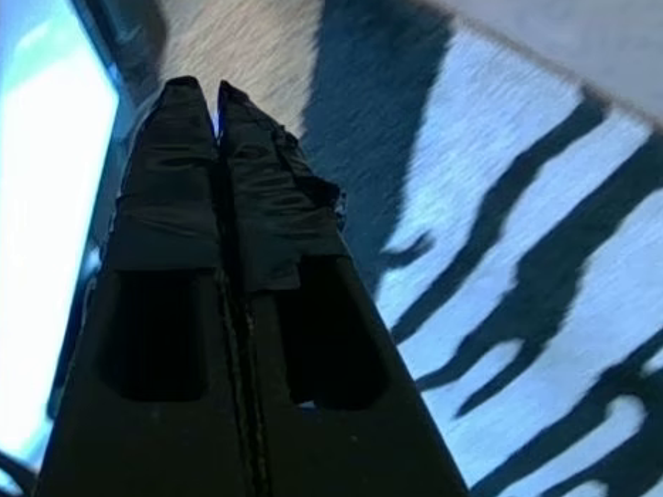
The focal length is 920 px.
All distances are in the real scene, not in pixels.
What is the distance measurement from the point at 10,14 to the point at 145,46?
79mm

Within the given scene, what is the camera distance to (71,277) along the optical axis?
0.481 meters

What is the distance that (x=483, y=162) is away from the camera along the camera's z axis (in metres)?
0.696

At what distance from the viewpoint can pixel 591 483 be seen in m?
0.887

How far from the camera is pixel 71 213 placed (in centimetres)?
45.3

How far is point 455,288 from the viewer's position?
764mm

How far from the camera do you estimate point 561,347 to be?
795mm

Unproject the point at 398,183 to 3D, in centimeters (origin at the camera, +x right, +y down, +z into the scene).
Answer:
(4.6, -4.9, 71.0)

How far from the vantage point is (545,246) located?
0.737 meters

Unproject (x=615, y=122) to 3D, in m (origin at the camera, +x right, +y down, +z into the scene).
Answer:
(0.186, -0.087, 0.672)

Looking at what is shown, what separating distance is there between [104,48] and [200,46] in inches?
9.70

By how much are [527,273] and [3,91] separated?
1.533 feet

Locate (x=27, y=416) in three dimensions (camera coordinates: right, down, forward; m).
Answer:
(-0.181, 0.102, 0.535)

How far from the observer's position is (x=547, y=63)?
25.49 inches

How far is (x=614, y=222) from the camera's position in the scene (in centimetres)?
72.1
